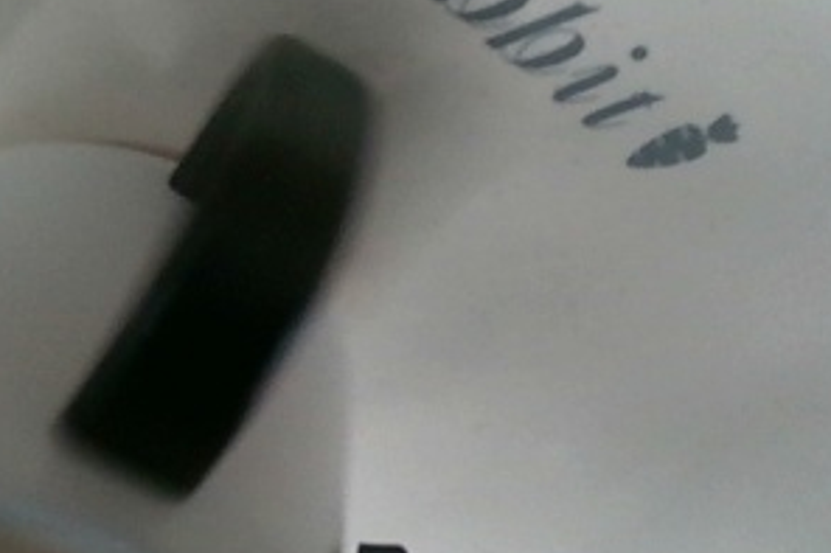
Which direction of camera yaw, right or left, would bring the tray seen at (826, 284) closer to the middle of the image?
Right.
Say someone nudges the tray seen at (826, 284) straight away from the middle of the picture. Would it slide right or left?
Right.
